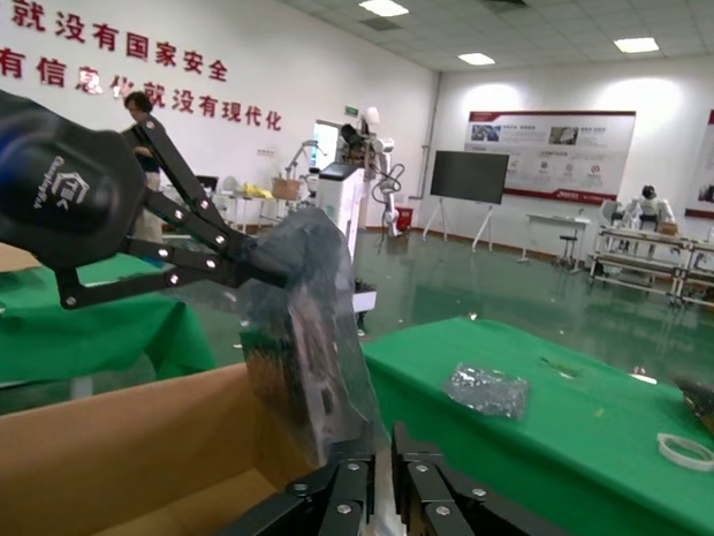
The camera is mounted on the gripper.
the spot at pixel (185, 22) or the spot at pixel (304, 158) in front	the spot at pixel (185, 22)
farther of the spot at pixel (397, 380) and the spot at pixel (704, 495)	the spot at pixel (397, 380)
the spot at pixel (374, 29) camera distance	6.7 meters
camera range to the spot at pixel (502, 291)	5.0 meters
